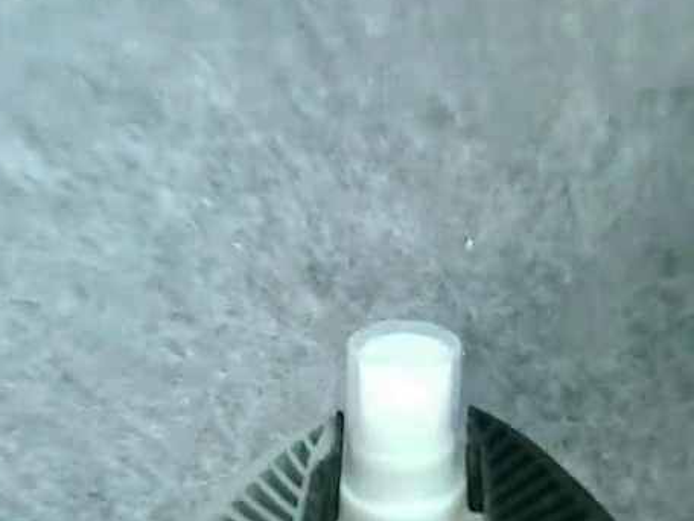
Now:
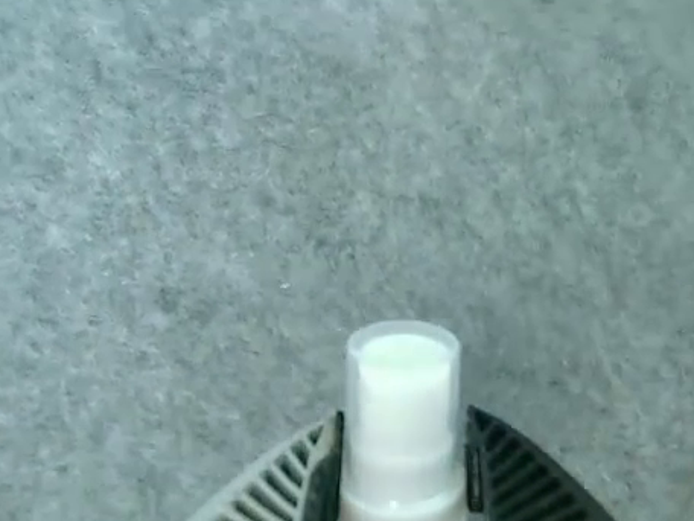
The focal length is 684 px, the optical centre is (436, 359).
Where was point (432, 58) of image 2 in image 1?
out of view
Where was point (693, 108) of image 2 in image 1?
out of view
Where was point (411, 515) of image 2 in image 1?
moved
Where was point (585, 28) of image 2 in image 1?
out of view
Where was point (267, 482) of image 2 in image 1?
on the gripper
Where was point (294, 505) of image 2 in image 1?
on the gripper
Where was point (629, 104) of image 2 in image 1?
out of view
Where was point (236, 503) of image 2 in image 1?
on the gripper
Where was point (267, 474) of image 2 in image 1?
on the gripper
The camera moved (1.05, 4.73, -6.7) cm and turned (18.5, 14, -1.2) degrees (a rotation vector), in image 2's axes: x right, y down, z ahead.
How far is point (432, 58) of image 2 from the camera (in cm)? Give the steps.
In image 1: out of view, so can't triangulate
Estimated depth: about 25.2 cm
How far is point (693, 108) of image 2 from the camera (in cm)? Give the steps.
In image 1: out of view, so can't triangulate
Estimated depth: about 29.1 cm
